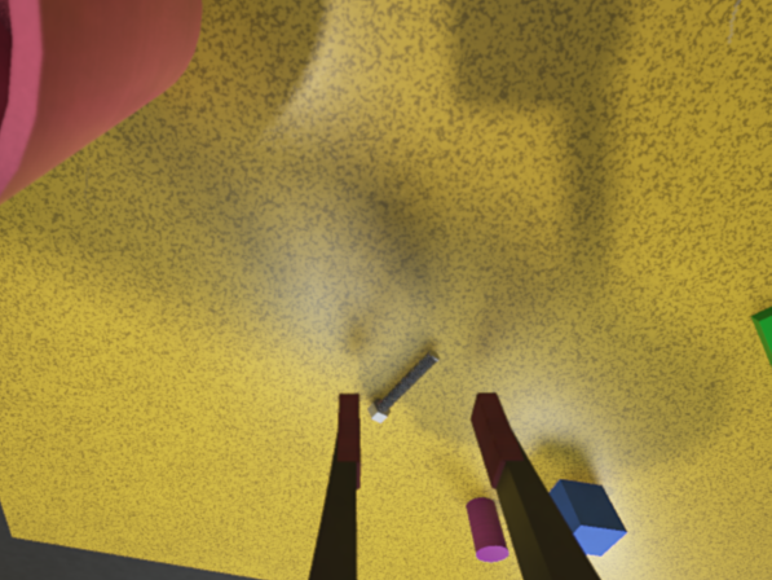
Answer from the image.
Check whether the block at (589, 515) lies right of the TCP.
Yes.
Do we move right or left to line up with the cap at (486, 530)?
right
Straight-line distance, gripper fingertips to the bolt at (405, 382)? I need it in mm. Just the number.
19
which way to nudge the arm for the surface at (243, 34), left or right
left
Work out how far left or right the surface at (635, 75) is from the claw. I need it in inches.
2.3 right
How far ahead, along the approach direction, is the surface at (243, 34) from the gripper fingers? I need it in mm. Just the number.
31
